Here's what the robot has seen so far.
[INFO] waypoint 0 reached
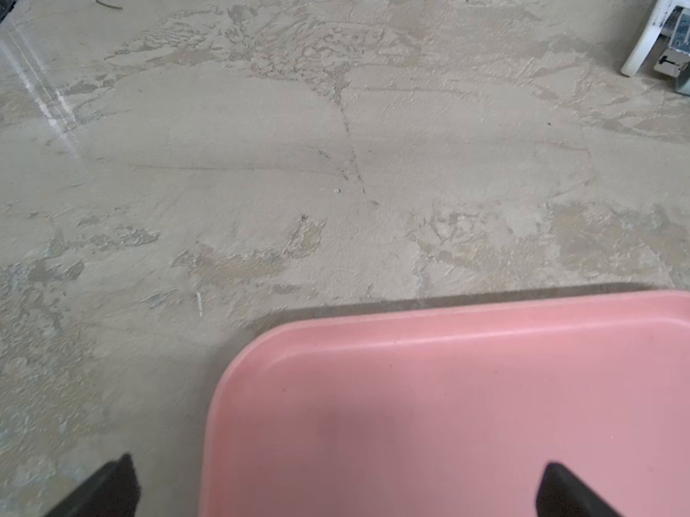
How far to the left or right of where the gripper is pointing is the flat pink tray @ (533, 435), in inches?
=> From here, 2.7in right.
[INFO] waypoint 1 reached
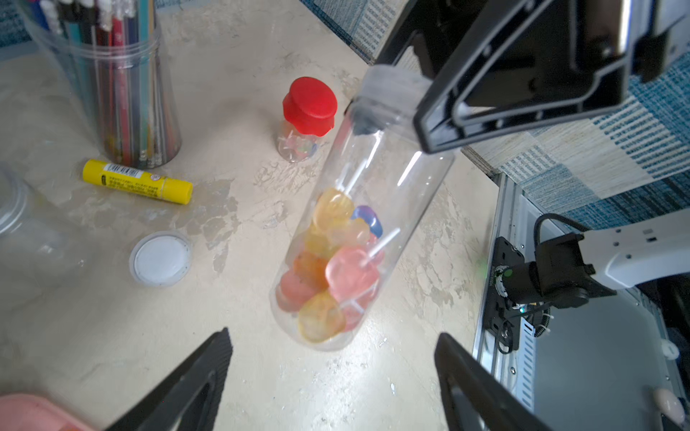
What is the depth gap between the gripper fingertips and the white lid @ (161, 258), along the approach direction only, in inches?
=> Still 5.7in.
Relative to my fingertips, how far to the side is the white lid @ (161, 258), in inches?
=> That's 7.2in left.
